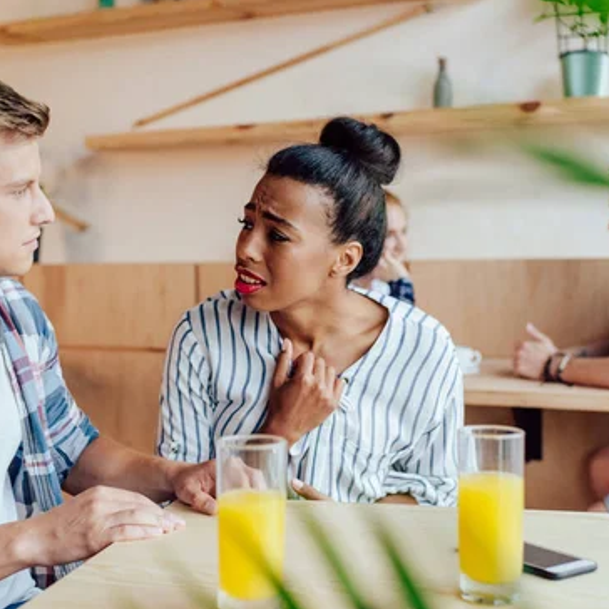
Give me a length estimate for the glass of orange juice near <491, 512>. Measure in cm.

15 centimetres

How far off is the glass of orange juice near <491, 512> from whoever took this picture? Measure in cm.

120 centimetres

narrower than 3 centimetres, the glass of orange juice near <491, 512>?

nope

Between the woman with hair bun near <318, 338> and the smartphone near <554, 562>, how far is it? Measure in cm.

59 centimetres

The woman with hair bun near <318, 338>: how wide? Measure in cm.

45 centimetres

